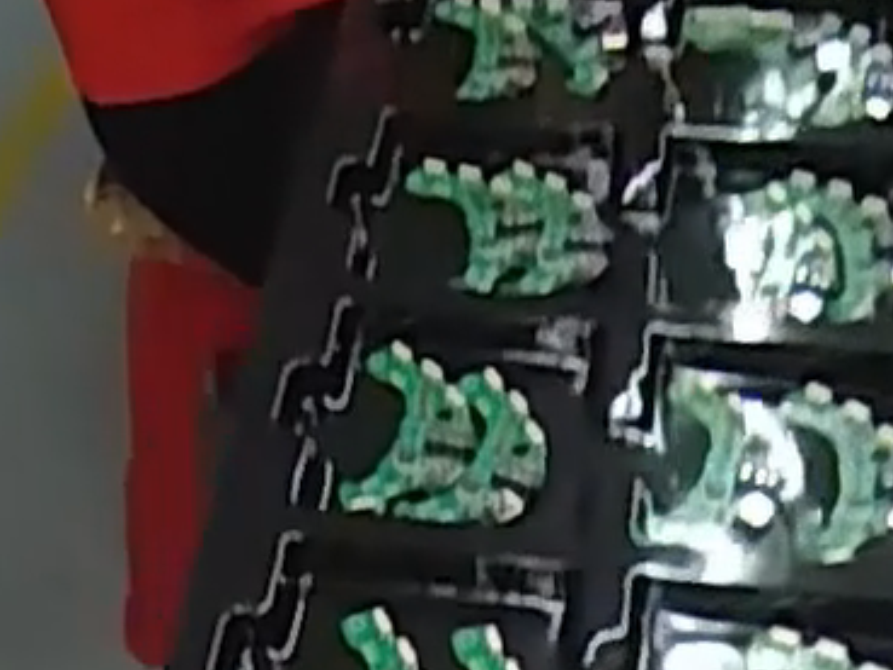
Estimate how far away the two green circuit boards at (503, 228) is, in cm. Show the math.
Edge pixels: (406, 193), (595, 199)
True span ~ 5.9 cm
Span in pixels = sqrt((595 - 406)**2 + (199 - 193)**2) = 189 px
Focal length ~ 1720 px
Distance = focal length * true span / span in pixels = 1720 * 5.9 / 189 = 53.7 cm
